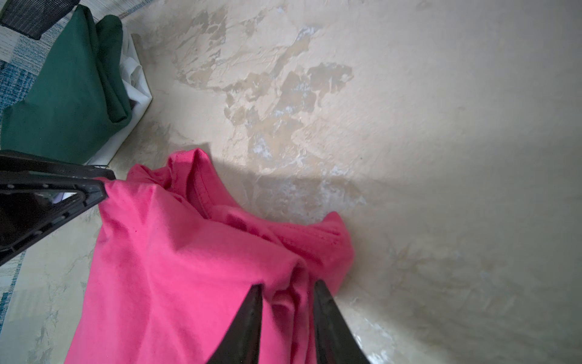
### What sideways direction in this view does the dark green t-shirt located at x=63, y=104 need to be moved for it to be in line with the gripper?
right

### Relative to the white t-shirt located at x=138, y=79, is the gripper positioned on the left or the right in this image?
right

